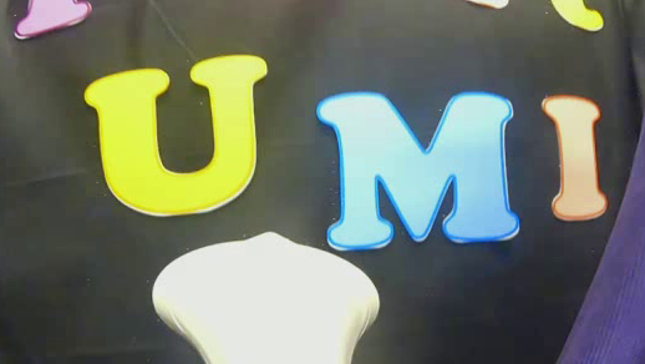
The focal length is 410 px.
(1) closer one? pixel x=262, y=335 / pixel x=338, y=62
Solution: Pixel x=262, y=335.
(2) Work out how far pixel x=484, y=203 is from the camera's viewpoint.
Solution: 75.4 centimetres.
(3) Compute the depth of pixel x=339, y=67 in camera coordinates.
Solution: 72.4 centimetres.
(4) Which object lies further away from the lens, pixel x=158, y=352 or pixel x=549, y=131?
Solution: Pixel x=549, y=131.
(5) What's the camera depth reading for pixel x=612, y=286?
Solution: 20.5 centimetres.
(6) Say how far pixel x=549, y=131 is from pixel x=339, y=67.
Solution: 45.9 centimetres.
